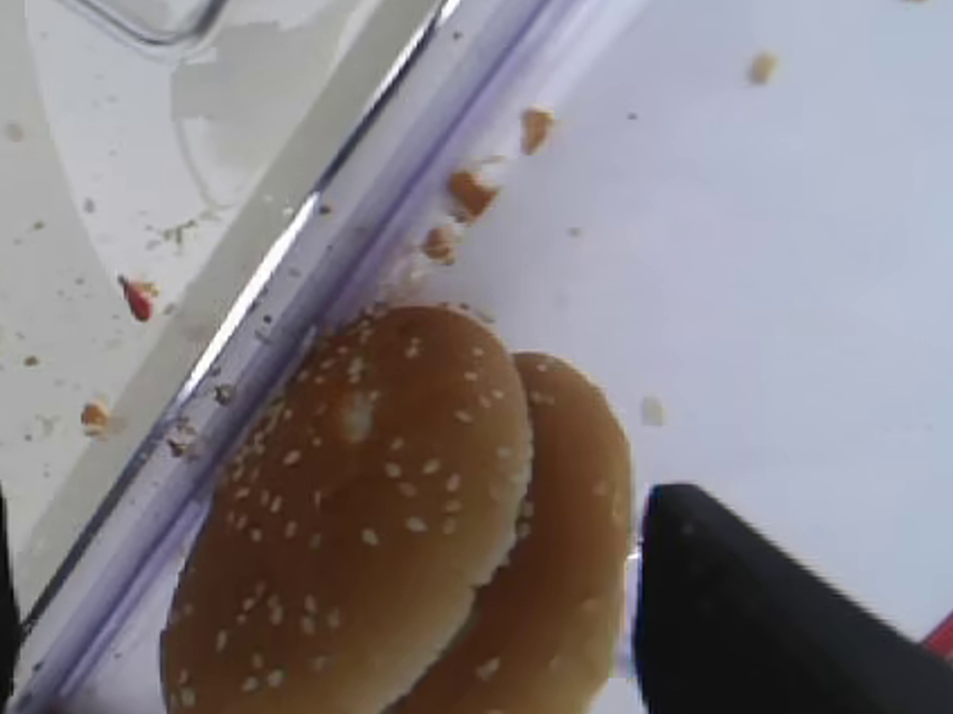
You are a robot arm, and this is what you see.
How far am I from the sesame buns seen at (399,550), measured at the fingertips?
1.7 inches
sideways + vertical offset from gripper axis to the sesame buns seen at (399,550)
0.4 inches to the right, then 0.9 inches down
